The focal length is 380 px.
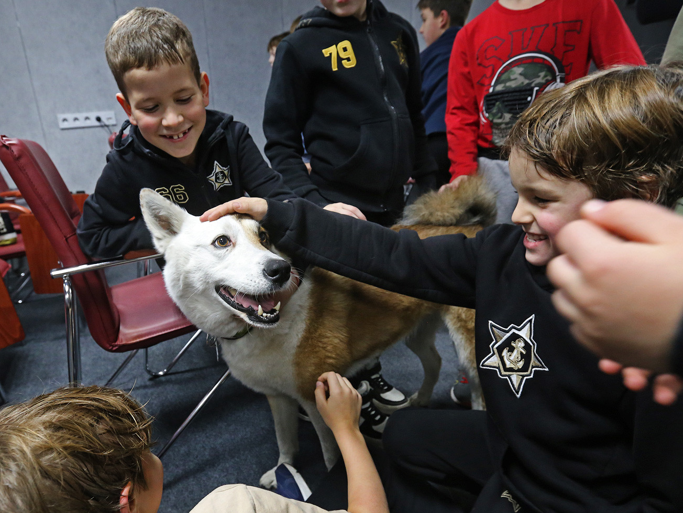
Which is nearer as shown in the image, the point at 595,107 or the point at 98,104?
the point at 595,107

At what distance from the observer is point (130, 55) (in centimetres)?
107

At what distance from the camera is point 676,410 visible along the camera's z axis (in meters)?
0.61

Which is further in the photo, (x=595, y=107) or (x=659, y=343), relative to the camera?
(x=595, y=107)

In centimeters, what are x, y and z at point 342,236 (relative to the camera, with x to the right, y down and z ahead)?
(0, -5, 102)

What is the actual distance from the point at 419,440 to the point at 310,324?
0.48 meters

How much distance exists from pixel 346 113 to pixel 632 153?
1067mm

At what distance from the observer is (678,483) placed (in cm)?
64

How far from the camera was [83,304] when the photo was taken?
132 centimetres

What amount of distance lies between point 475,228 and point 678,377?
1.19m

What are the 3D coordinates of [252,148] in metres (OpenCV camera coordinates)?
(-0.32, -0.39, 1.37)

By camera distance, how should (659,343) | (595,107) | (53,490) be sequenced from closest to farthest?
(659,343) → (53,490) → (595,107)

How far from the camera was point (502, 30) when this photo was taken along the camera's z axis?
5.03 feet

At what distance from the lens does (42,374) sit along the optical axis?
2.26 metres

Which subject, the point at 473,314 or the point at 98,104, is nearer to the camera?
the point at 473,314

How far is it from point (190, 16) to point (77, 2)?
1.09m

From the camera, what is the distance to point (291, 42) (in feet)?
4.74

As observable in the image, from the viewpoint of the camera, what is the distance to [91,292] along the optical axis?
4.37 ft

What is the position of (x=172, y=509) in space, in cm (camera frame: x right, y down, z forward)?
(-63, 93, 140)

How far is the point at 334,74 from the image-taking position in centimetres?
147

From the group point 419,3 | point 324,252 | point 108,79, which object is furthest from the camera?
point 108,79

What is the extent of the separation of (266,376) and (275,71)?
1133 millimetres

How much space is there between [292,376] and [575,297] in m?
1.05
